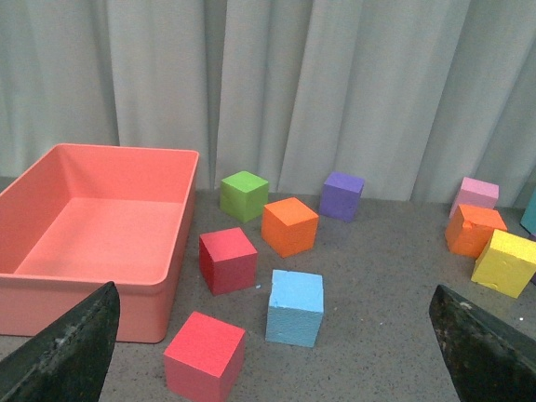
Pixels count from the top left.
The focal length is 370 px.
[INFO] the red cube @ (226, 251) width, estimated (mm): 81
